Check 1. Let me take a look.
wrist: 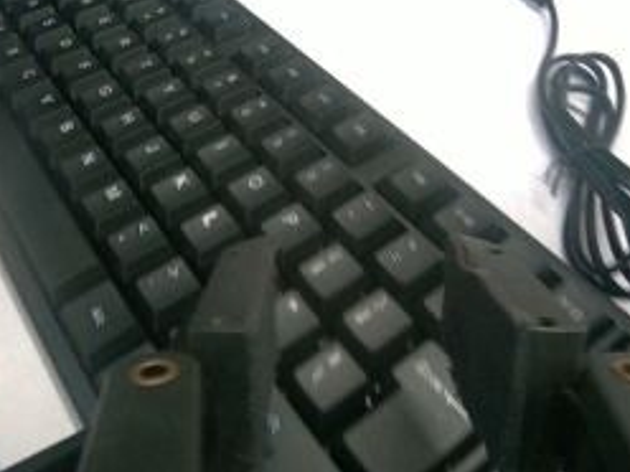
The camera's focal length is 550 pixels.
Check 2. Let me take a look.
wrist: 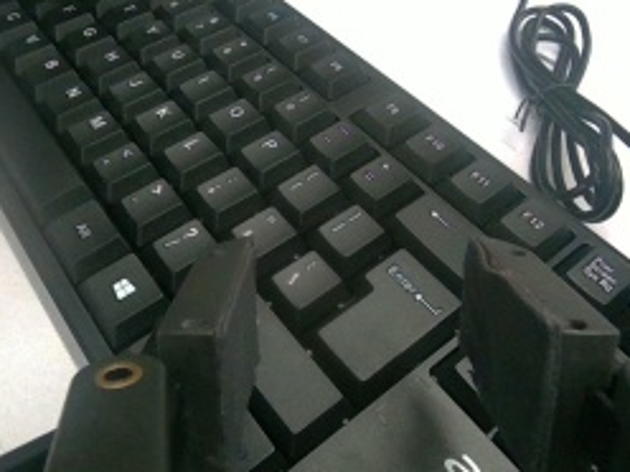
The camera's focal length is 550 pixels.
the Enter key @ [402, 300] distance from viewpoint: 0.14 m
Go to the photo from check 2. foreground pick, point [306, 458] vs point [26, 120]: point [306, 458]
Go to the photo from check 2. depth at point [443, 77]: 0.23 m
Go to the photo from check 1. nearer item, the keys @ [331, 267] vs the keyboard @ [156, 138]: the keys
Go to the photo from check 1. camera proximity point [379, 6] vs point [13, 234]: point [13, 234]
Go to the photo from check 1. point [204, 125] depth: 0.19 m
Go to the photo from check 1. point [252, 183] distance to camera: 0.17 m
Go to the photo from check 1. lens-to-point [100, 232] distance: 0.16 m
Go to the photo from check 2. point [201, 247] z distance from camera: 0.15 m
